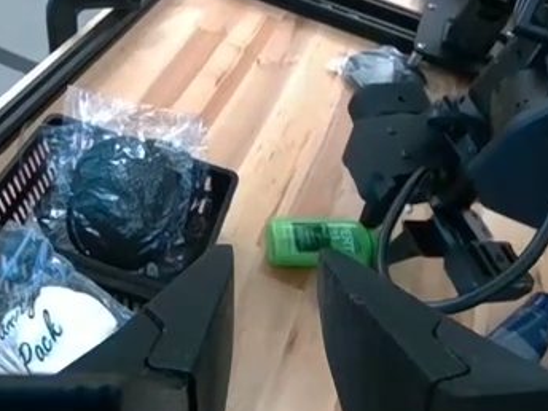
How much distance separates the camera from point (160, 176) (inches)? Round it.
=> 14 in
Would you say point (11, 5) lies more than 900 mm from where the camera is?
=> yes
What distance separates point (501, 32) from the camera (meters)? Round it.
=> 0.61 m
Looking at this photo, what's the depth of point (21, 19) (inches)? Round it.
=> 76 in
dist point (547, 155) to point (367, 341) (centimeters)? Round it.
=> 20 cm
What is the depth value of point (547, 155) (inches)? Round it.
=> 10 in
